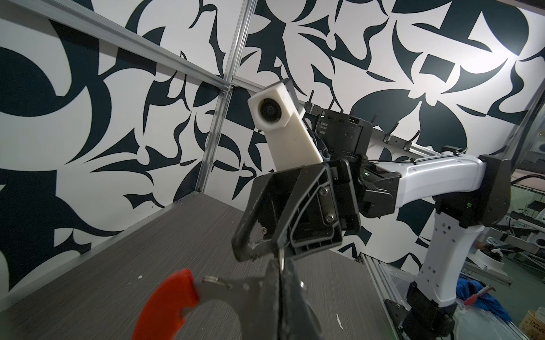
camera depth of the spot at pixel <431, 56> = 63 cm
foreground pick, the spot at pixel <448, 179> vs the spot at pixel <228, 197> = the spot at pixel <448, 179>
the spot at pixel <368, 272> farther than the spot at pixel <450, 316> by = 28 cm
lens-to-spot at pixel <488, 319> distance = 68 cm
